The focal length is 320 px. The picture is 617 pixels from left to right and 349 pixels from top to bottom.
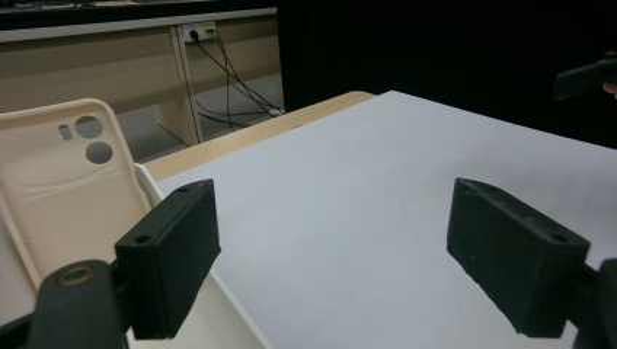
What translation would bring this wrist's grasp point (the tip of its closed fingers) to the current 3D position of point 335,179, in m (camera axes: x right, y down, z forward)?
(0.026, -0.002, 0.297)

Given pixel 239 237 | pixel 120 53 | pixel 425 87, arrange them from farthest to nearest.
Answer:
1. pixel 120 53
2. pixel 425 87
3. pixel 239 237

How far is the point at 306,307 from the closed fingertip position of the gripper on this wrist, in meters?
0.173

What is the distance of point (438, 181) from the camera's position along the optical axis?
410 mm

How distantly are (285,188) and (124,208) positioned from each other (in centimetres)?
19.1

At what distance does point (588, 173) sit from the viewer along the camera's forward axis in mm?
414

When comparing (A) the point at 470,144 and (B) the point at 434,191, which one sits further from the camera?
(A) the point at 470,144

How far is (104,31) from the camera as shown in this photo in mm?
1299

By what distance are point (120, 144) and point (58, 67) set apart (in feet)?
4.636

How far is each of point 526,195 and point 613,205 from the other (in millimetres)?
91

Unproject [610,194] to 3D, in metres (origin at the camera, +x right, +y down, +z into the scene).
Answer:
(0.365, 0.023, 0.379)

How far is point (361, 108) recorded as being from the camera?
617 mm

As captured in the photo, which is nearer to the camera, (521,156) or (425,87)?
(521,156)

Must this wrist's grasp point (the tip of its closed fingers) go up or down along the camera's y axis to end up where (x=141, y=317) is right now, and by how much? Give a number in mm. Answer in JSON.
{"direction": "down", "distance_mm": 24}

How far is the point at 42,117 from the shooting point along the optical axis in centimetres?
22.7

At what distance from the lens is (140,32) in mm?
1407

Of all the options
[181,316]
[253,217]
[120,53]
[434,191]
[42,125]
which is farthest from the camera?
[120,53]

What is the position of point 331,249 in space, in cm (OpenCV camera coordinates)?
(2.2, 7.3, 30.8)

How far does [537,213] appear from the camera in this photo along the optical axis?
74 mm

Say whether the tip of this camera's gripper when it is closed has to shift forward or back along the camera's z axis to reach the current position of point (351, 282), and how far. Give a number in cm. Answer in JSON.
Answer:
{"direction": "forward", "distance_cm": 16.2}

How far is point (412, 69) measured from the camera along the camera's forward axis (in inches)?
48.02

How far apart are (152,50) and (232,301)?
1626 millimetres

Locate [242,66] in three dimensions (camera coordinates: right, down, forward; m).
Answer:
(-0.376, -0.621, 1.795)

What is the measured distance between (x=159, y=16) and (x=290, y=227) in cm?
100.7

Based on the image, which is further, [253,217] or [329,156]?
[329,156]

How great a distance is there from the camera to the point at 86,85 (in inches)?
53.76

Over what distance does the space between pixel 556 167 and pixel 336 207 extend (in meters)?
0.315
